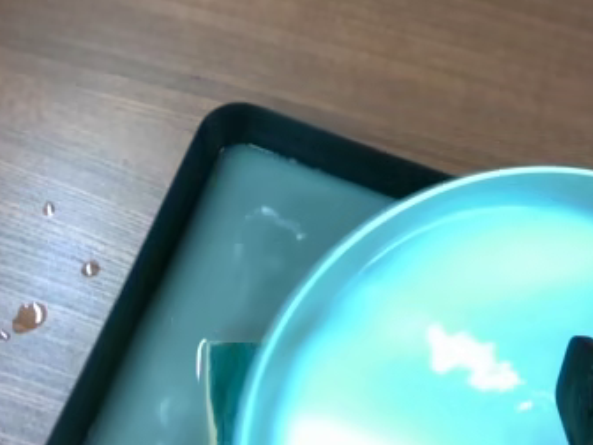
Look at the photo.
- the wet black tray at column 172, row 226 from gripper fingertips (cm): 24.4
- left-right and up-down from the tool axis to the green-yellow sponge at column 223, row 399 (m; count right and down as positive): (-0.026, 0.172)
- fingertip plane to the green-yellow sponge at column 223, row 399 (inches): 5.8
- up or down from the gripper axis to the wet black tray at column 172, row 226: down
